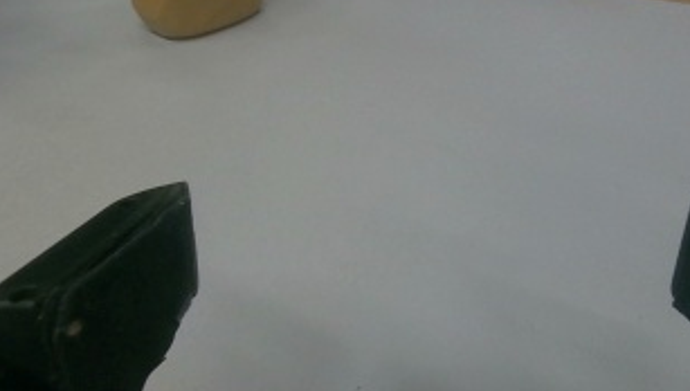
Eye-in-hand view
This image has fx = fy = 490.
**Question:** how far away is the spot at x=73, y=149 from the camera in this shot
Measure in metres.
**Answer:** Roughly 0.246 meters

**Question:** What is the depth value of the spot at x=434, y=291? Measure in metres.
**Answer:** Roughly 0.174 meters

**Question:** Could you estimate how far the spot at x=205, y=329 is from the camera? Measure in metres.
**Answer:** Roughly 0.170 meters

